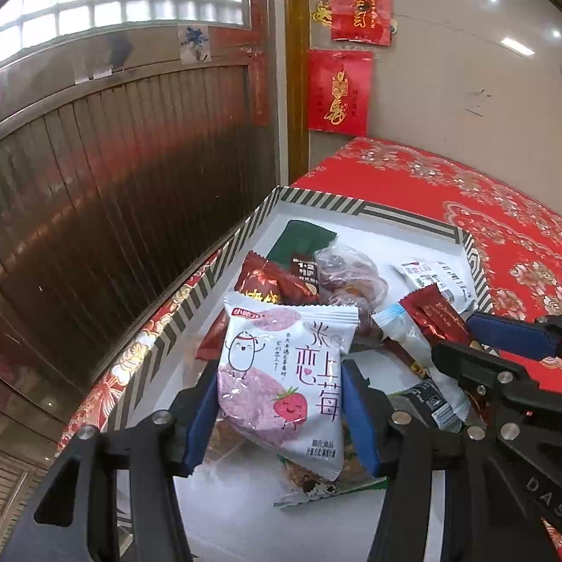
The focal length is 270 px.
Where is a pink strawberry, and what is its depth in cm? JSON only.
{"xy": [289, 404], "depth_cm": 9.7}
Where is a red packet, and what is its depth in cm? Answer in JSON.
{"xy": [340, 75], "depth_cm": 51.0}
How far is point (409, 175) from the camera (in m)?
0.410
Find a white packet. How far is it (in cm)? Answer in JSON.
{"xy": [280, 373], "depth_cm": 10.4}
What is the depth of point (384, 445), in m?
0.067
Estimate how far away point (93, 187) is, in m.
0.285
